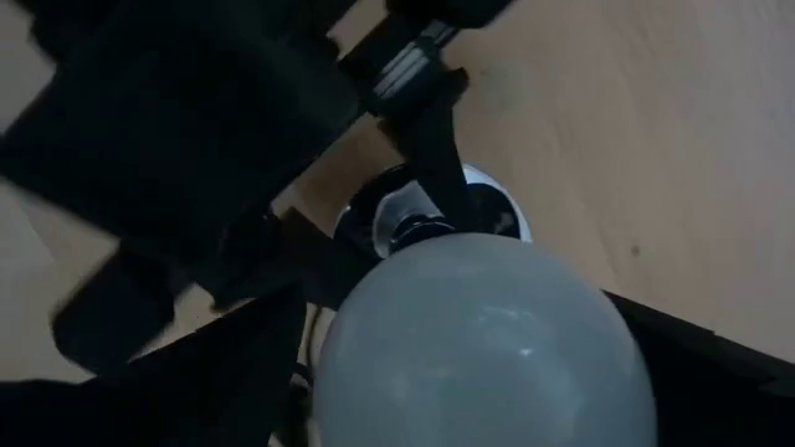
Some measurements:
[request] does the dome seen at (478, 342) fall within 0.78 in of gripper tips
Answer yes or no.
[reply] No
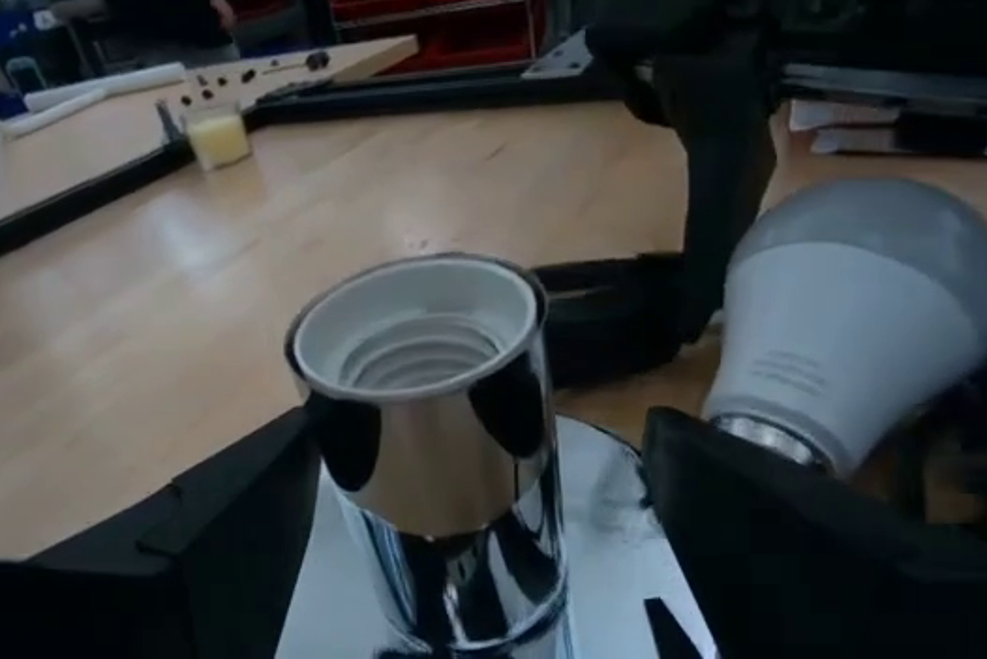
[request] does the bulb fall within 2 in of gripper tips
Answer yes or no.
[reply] No
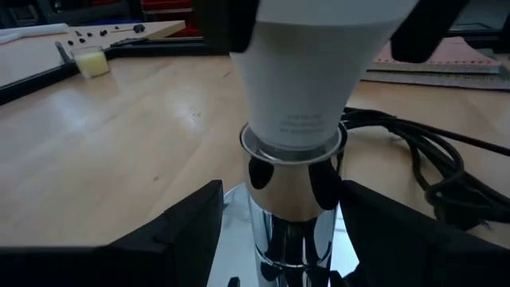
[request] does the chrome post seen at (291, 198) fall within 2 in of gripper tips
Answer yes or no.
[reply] Yes
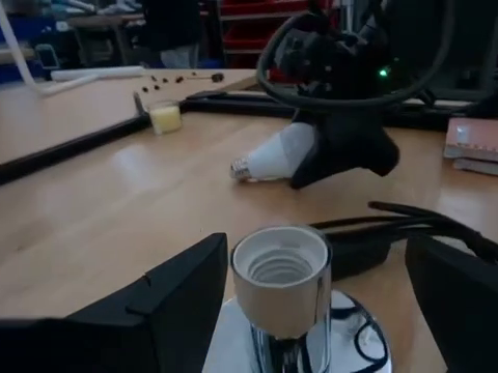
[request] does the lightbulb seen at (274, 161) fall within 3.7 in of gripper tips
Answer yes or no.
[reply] No
